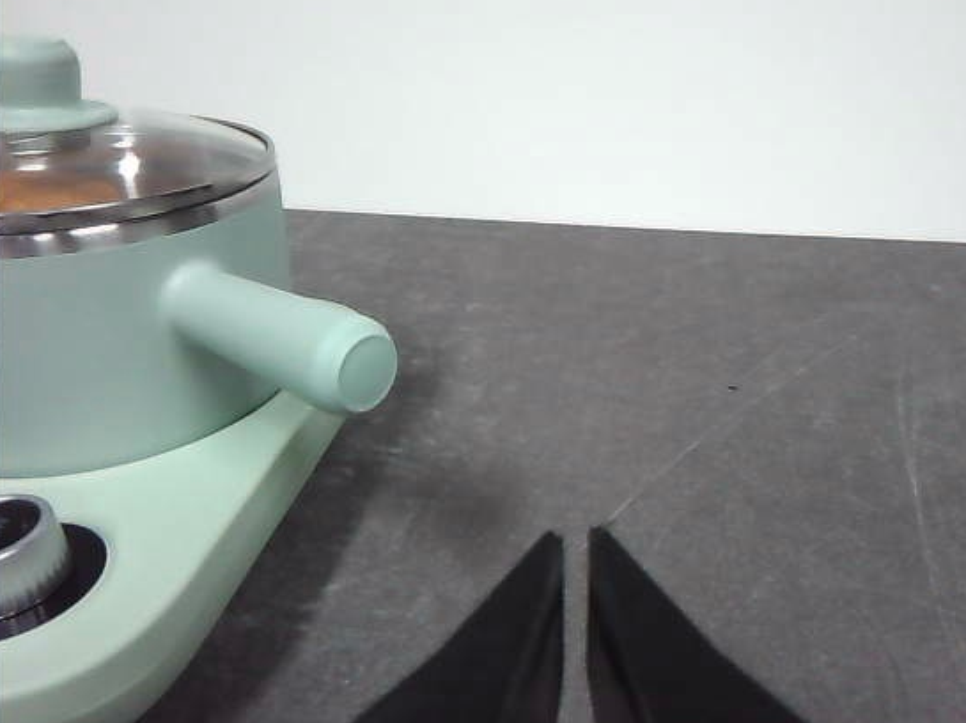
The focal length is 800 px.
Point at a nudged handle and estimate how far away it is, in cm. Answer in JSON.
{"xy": [277, 335], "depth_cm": 24.3}
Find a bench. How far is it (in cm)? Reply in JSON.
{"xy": [789, 406], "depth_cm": 44.4}
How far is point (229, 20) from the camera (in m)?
0.660
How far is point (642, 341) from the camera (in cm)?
51.4
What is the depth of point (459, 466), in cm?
38.6
